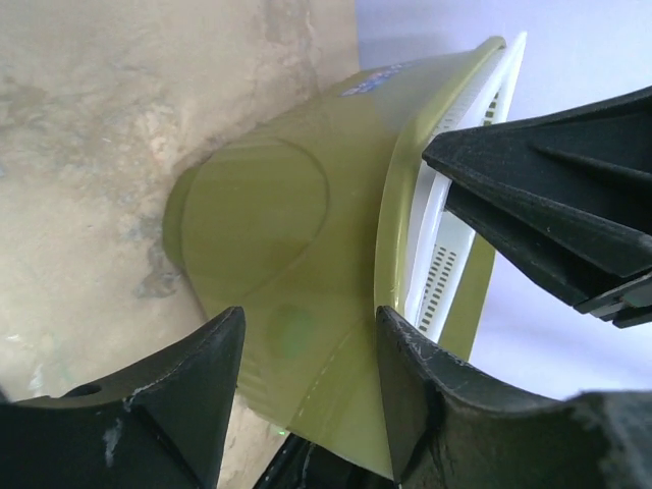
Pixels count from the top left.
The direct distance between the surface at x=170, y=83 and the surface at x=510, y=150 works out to 21.2 centimetres.
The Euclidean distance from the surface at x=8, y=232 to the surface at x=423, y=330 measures 34.3 centimetres.
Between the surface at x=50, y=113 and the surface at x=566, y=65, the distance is 48.7 centimetres.
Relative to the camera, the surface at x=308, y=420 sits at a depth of 25.7 centimetres.
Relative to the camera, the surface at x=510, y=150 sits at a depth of 14.0 centimetres.
